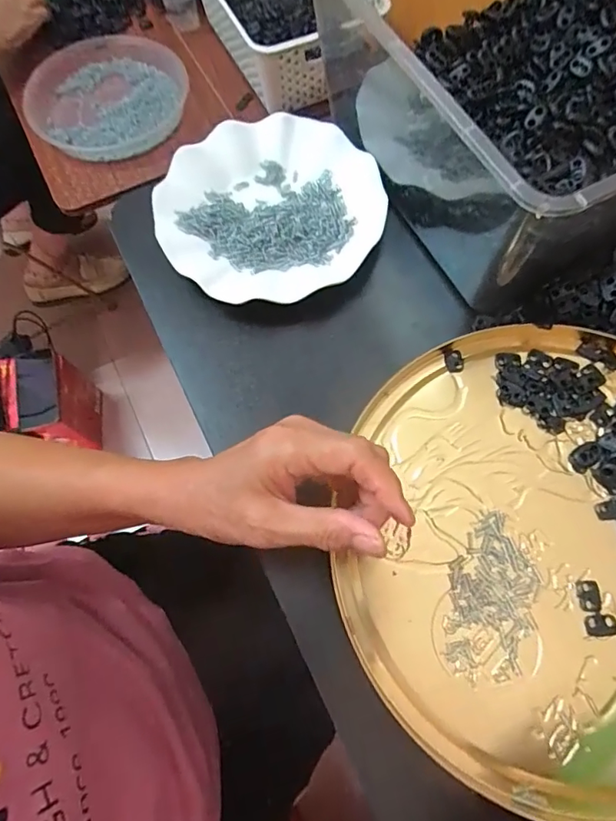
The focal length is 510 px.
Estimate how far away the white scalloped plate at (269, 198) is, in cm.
42.0
